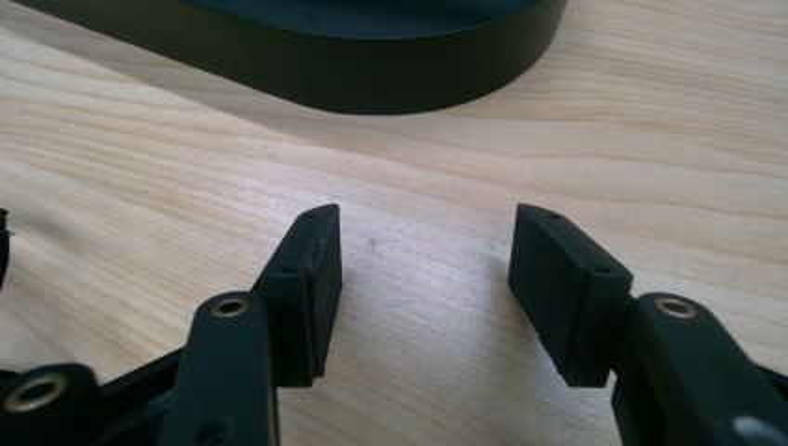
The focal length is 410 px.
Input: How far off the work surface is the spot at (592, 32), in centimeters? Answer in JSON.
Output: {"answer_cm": 0.0}
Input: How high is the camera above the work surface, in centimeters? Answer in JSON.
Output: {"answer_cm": 10.4}
